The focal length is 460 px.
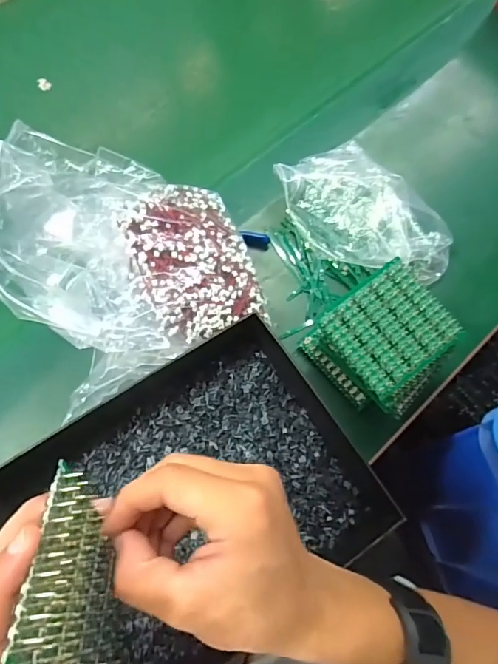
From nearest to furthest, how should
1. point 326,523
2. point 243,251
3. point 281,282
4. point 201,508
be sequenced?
point 201,508 → point 326,523 → point 243,251 → point 281,282

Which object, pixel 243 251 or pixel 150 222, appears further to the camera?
pixel 243 251

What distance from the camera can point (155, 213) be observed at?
38.0 centimetres

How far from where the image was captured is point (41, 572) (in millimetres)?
180

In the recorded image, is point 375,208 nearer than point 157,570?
No

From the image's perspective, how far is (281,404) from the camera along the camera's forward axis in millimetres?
380

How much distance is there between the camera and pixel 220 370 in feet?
1.257

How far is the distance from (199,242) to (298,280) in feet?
0.383

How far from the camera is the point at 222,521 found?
20.2cm

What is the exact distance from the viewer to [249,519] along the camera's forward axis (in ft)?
0.661

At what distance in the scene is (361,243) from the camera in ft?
1.445

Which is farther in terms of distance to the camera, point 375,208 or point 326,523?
point 375,208

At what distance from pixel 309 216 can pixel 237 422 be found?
223mm

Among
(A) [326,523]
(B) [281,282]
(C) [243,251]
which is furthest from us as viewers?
(B) [281,282]

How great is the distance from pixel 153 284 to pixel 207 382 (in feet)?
0.299

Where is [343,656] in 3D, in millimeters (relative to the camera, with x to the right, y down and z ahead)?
(47, 159, 225)

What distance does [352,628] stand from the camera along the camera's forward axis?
23.0 cm

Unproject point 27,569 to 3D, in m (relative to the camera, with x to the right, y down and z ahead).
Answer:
(-0.084, 0.090, 0.174)

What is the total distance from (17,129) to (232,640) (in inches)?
18.16

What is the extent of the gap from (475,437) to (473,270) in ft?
0.593

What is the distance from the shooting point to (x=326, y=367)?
0.414m

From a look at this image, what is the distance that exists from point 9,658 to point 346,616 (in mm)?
154

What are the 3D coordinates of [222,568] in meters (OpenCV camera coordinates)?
(-0.012, 0.104, 0.203)
